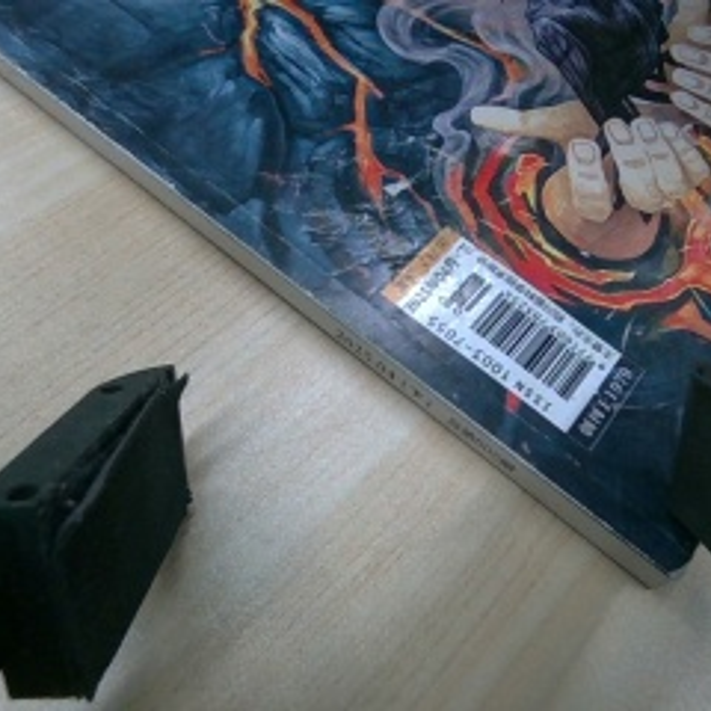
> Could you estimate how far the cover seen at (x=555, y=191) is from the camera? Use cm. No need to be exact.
12 centimetres
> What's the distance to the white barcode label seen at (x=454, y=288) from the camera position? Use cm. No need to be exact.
12 centimetres
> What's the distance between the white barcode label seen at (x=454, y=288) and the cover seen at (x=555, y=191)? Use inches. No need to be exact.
1 inch
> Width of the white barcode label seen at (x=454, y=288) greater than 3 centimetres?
no
